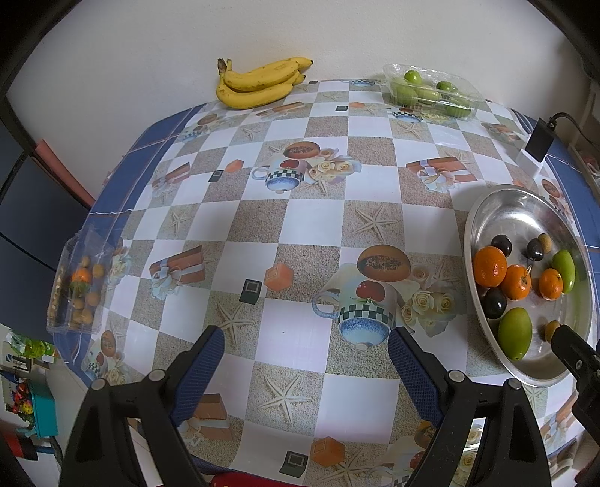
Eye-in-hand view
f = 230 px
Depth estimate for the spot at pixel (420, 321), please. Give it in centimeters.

18.3 cm

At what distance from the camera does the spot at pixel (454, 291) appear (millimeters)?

187 mm

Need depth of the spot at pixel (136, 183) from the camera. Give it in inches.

14.7 in

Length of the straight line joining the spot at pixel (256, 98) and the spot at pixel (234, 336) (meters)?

0.439 m

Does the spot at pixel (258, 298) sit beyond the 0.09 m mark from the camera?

Yes

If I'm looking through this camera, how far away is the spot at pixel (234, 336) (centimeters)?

20.9 cm

